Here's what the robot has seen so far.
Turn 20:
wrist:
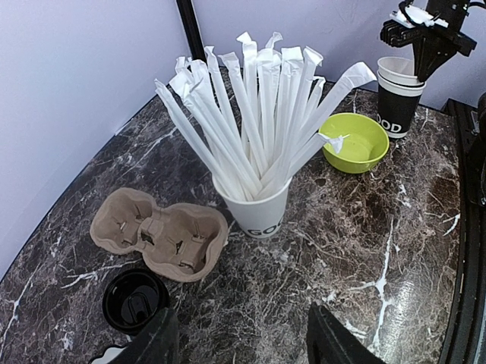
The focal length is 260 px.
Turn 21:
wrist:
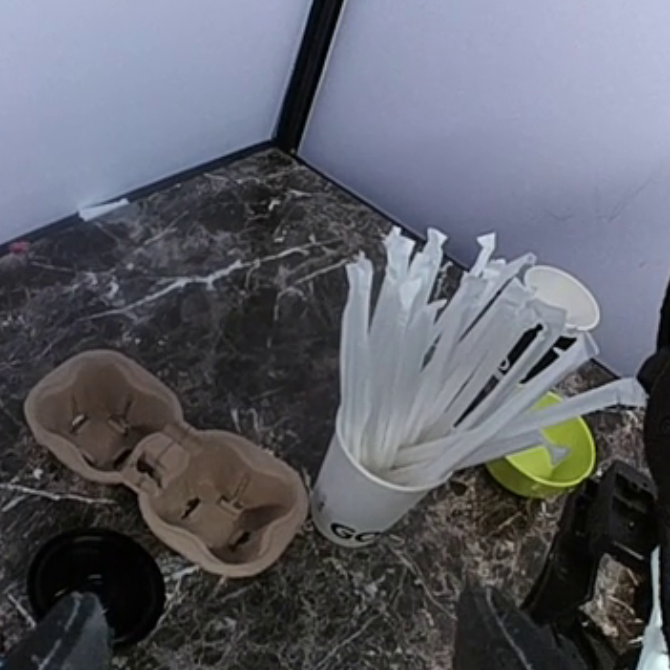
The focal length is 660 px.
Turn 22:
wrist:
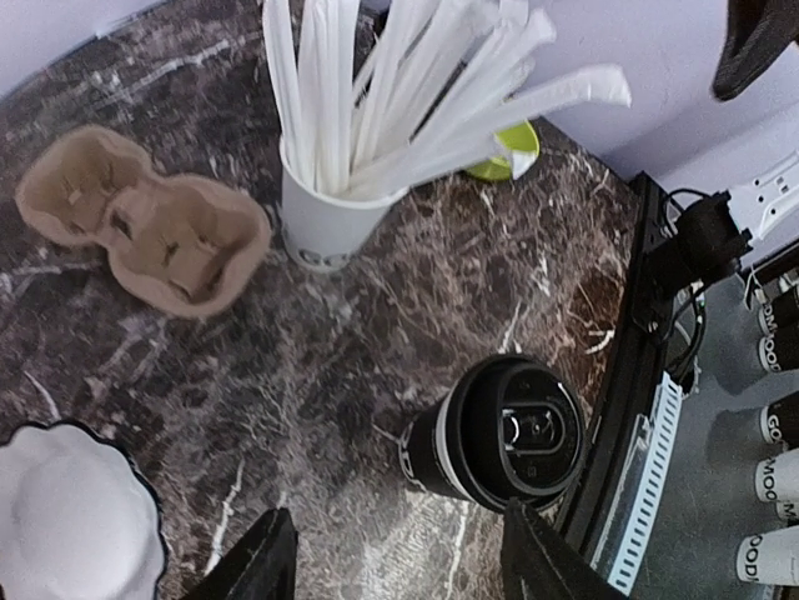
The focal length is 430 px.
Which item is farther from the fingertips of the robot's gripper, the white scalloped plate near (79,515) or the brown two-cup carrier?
brown two-cup carrier

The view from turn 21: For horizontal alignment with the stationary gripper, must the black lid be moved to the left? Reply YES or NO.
NO.

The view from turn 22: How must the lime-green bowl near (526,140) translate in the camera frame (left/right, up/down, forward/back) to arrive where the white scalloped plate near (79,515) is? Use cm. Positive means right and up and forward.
(-35.3, -31.7, -23.4)

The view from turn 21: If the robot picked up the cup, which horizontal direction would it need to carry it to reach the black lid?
left

